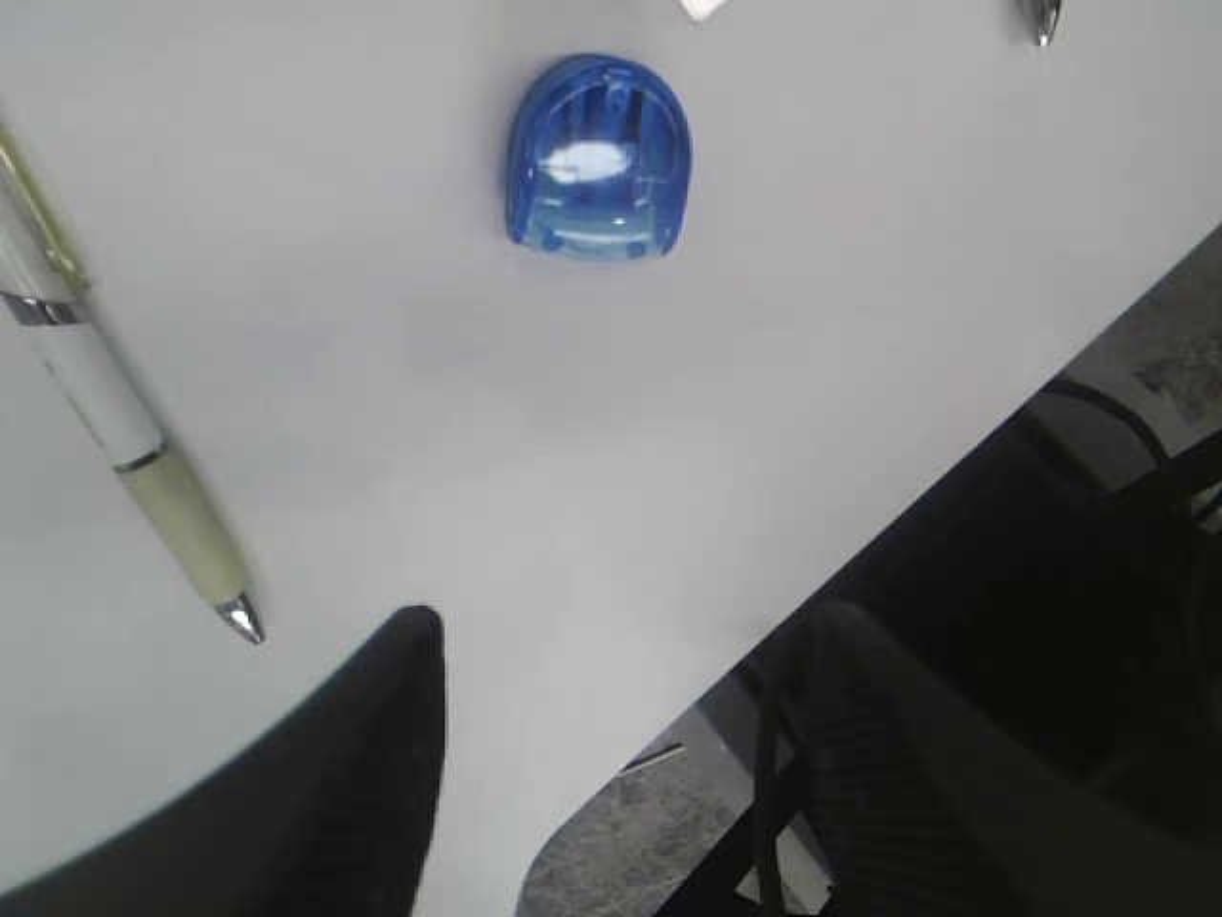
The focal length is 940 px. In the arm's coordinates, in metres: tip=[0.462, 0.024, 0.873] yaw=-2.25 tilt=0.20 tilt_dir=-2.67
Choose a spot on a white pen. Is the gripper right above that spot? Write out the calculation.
White pen: at (41, 297)
Spot straight below the gripper: (538, 363)
Error right in the image ≈ -0.096 m
Error up in the image ≈ 0.024 m
Image right, in the arm's axes = (cos(yaw), sin(yaw)) = (cos(-2.25), sin(-2.25)) = (-0.628, -0.778)
Image up, in the arm's axes = (-sin(yaw), cos(yaw)) = (0.778, -0.628)
Move = error right × image right + error up × image up = -0.096 × (-0.628, -0.778) + 0.024 × (0.778, -0.628) = (0.079, 0.060) m
New position = tip + move = (0.462, 0.024) + (0.079, 0.060) = (0.541, 0.084) m
Length of the move = √(0.079² + 0.060²) = 0.099 m
Lined up (within 0.02 m)? 0.099 ≥ 0.02, so no
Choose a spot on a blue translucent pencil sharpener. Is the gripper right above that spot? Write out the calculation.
Blue translucent pencil sharpener: at (600, 144)
Spot straight below the gripper: (538, 363)
Error right in the image ≈ 0.013 m
Error up in the image ≈ 0.051 m
Image right, in the arm's axes = (cos(yaw), sin(yaw)) = (cos(-2.25), sin(-2.25)) = (-0.628, -0.778)
Image up, in the arm's axes = (-sin(yaw), cos(yaw)) = (0.778, -0.628)
Move = error right × image right + error up × image up = 0.013 × (-0.628, -0.778) + 0.051 × (0.778, -0.628) = (0.032, -0.042) m
New position = tip + move = (0.462, 0.024) + (0.032, -0.042) = (0.494, -0.018) m
Length of the move = √(0.032² + (-0.042)²) = 0.053 m
Lined up (within 0.02 m)? 0.053 ≥ 0.02, so no
